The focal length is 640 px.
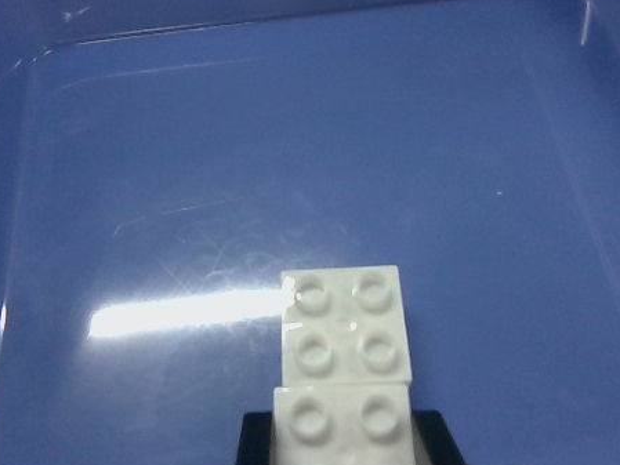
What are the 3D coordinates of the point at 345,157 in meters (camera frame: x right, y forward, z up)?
(0.012, 0.215, 0.025)

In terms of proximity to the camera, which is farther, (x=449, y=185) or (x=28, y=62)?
(x=28, y=62)

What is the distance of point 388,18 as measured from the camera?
247 millimetres

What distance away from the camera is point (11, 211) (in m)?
0.208

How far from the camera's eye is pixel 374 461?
142mm

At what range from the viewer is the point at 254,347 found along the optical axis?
0.184 metres

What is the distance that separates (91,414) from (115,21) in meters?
0.147

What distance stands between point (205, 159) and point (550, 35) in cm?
13.7

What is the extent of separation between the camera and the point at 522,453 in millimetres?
168

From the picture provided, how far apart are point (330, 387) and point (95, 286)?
8.5 centimetres

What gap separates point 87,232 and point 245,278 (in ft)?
0.177

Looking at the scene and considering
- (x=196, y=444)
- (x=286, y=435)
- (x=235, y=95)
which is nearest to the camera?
(x=286, y=435)

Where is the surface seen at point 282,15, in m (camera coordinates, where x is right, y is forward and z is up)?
(-0.011, 0.248, 0.084)

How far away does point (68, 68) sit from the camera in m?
0.239

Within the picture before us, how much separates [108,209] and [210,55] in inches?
2.87

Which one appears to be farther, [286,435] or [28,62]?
[28,62]

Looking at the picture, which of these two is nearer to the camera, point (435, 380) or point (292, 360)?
point (292, 360)

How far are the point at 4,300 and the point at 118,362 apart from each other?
0.043 meters

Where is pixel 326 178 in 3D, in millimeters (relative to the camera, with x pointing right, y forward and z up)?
(5, 212, 18)

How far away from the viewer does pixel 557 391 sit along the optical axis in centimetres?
17.5

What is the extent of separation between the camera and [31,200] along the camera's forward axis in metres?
0.211

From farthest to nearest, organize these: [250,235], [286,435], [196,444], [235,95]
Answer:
[235,95]
[250,235]
[196,444]
[286,435]

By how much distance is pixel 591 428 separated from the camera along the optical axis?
17.0cm
